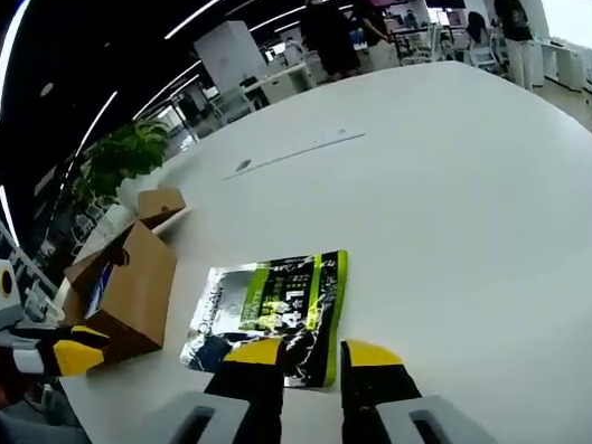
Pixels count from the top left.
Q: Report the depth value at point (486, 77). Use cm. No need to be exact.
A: ~39 centimetres
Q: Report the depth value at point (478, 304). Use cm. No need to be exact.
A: ~12 centimetres
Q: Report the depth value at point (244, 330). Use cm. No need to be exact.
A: ~19 centimetres
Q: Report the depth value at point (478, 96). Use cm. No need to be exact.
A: ~32 centimetres
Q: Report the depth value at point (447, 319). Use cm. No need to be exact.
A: ~13 centimetres
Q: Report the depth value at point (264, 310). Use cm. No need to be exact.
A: ~20 centimetres
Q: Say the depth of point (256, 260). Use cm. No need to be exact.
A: ~25 centimetres
